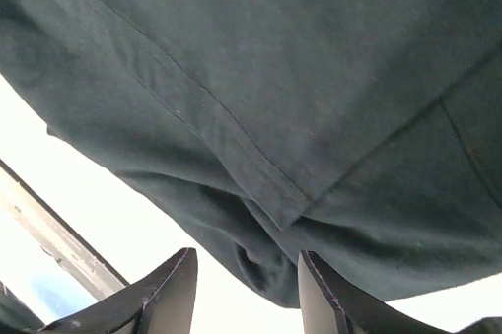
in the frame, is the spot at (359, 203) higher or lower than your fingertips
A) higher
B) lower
A) higher
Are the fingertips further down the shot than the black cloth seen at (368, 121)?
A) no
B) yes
B) yes
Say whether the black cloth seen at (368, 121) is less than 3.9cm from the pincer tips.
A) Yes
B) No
B) No
